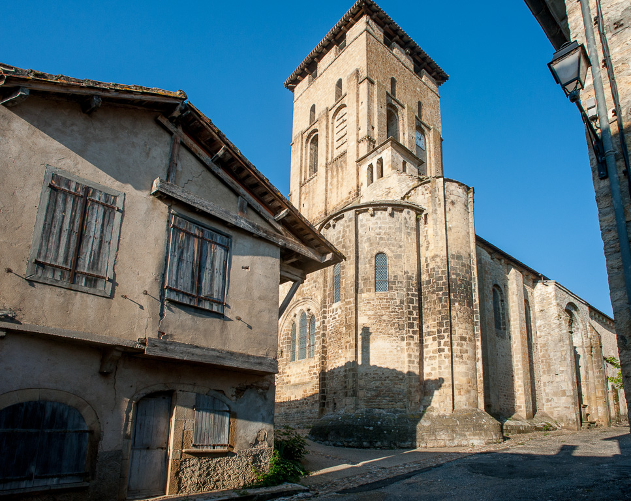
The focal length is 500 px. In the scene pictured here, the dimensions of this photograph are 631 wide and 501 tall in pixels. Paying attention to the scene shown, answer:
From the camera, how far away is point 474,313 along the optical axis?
17219 millimetres

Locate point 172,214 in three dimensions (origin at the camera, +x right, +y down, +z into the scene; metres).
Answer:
(-2.46, -0.62, 8.53)

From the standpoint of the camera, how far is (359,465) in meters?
11.7

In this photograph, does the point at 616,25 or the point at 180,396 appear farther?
the point at 180,396

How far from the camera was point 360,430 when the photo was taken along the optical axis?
15148 millimetres

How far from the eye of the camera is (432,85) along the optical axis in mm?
34812

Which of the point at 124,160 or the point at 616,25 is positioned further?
the point at 124,160

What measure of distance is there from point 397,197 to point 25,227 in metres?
16.1

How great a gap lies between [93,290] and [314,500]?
16.2ft

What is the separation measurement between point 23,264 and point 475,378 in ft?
45.4

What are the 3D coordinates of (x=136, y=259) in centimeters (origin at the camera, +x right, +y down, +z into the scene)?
(-283, 15, 782)

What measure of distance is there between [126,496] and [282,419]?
13465mm

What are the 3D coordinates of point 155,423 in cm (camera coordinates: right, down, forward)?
(-250, 269, 773)

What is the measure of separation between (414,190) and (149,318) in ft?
45.5

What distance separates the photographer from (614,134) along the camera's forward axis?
648 centimetres

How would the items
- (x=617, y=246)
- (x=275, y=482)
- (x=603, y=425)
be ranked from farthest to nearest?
(x=603, y=425)
(x=275, y=482)
(x=617, y=246)

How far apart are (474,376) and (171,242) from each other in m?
11.8

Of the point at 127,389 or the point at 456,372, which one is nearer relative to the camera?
the point at 127,389

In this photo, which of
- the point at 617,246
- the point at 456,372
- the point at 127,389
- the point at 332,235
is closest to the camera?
the point at 617,246

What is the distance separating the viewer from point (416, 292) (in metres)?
17.7

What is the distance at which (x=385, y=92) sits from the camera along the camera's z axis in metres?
28.9

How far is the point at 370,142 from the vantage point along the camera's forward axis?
25984mm

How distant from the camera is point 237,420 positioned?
8648 millimetres
